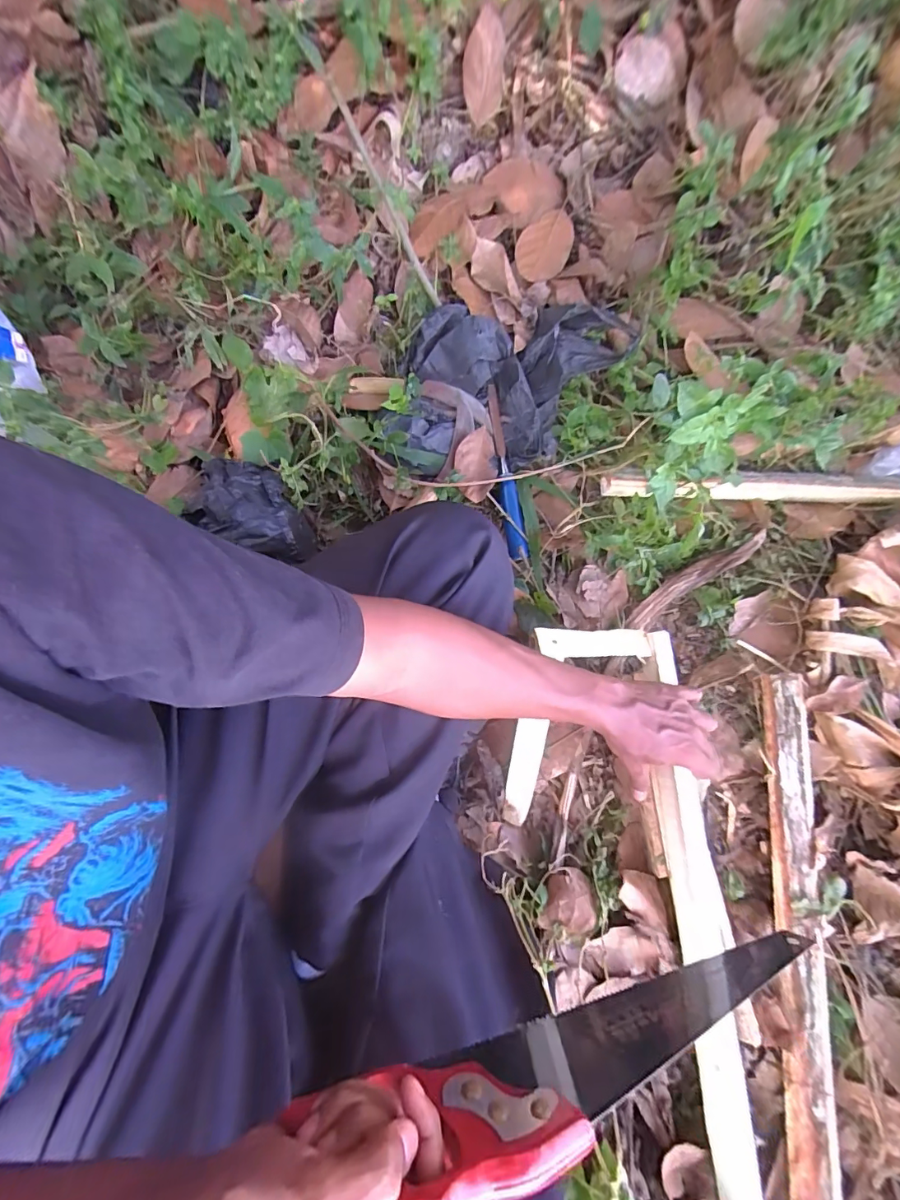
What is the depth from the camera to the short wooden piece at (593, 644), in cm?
49.4
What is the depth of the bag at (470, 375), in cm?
58.3
